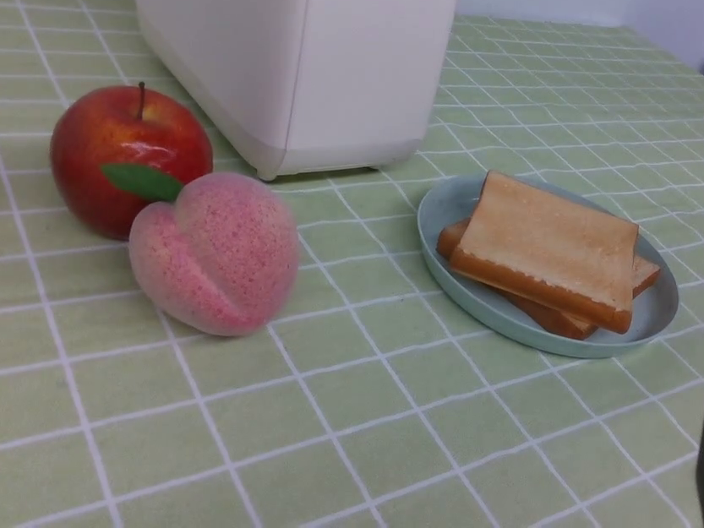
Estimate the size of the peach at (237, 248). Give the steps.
True size ≈ 7.6 cm
Opposite edges: (149, 296), (294, 218)
Size in pixels = √((294 - 149)² + (296 - 218)²) = 165 px
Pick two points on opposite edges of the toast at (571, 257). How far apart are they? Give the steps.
True size ≈ 10.9 cm
Opposite edges: (470, 220), (630, 279)
Size in pixels = √((630 - 470)² + (279 - 220)²) = 171 px
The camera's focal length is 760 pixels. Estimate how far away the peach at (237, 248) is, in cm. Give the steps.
Distance from the camera = focal length × true size / size in pixels = 760 × 7.6 / 165 = 35.0 cm
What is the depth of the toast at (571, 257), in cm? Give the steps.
Distance from the camera = focal length × true size / size in pixels = 760 × 10.9 / 171 = 48.4 cm
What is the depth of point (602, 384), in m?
0.449
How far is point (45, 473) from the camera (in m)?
0.299
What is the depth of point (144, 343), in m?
0.367
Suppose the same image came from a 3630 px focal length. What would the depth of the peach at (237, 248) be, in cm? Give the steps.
Distance from the camera = focal length × true size / size in pixels = 3630 × 7.6 / 165 = 167.2 cm
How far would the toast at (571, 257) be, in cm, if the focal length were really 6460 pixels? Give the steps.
Distance from the camera = focal length × true size / size in pixels = 6460 × 10.9 / 171 = 411.8 cm
